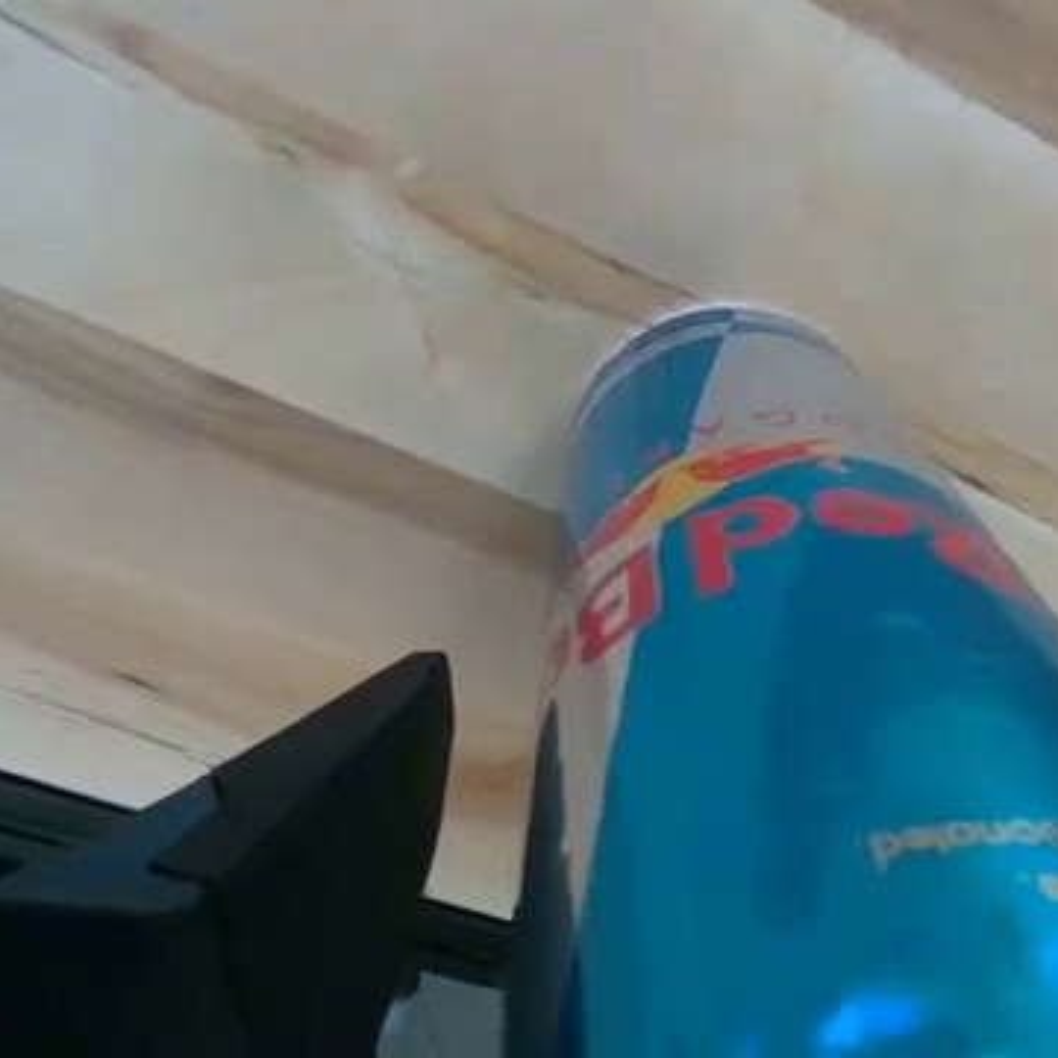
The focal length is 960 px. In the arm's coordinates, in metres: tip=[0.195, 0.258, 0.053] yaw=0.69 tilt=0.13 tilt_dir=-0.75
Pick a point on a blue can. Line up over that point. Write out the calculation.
Blue can: pixel (883, 853)
Going straight down, the gripper lands at: (728, 468)
Offset right in the image ≈ 0.001 m
Offset up in the image ≈ 0.028 m (as if seen from straight overhead; perspective puts the point's pixel below the landing spot)
Image right, in the arm's axes = (cos(yaw), sin(yaw)) = (cos(0.69), sin(0.69)) = (0.771, 0.637)
Image up, in the arm's axes = (-sin(yaw), cos(yaw)) = (-0.637, 0.771)
Move = offset right * image right + offset up * image up = 0.001 * (0.771, 0.637) + 0.028 * (-0.637, 0.771) = (-0.017, 0.022) m
Target = tip + move = (0.195, 0.258) + (-0.017, 0.022) = (0.178, 0.280) m
Distance to move = sqrt((-0.017)^2 + 0.022^2) = 0.028 m
Lined up already (within 0.02 m)? 0.028 >= 0.02, so no
